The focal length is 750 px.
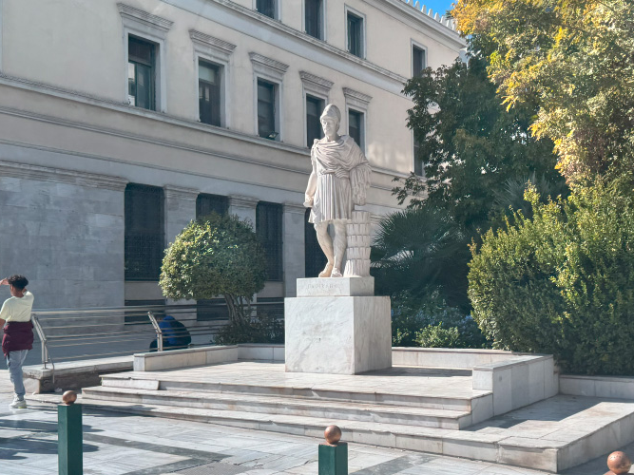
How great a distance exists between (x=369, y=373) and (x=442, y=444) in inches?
133

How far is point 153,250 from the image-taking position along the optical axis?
24.6 metres

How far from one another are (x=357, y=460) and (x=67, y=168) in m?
16.7

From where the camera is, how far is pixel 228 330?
622 inches

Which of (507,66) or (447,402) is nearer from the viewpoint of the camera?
(447,402)

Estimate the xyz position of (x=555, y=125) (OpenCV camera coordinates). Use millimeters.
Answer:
(4083, -1911, 12826)

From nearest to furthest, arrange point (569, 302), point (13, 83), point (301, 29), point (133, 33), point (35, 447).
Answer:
point (35, 447) < point (569, 302) < point (13, 83) < point (133, 33) < point (301, 29)

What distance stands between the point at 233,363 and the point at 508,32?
771cm

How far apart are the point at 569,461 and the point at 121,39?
66.7 feet

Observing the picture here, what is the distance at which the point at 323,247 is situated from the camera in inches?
469

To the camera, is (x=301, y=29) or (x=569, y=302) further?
(x=301, y=29)

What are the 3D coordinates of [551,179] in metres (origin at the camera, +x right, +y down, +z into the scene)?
(5.97, -1.49, 19.05)

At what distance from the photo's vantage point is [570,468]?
7.19 meters

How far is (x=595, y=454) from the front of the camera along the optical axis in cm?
773

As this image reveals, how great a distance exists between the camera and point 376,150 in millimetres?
35111

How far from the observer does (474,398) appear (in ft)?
27.1

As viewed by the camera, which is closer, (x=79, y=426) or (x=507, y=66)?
(x=79, y=426)

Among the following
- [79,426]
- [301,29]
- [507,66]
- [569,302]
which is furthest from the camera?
[301,29]

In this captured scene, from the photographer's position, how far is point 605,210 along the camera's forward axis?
11080mm

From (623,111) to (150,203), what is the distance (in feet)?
52.9

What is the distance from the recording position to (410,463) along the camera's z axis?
721 centimetres

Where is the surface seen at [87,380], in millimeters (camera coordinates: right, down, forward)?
(-3706, 2315, 12265)

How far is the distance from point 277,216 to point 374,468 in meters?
23.3
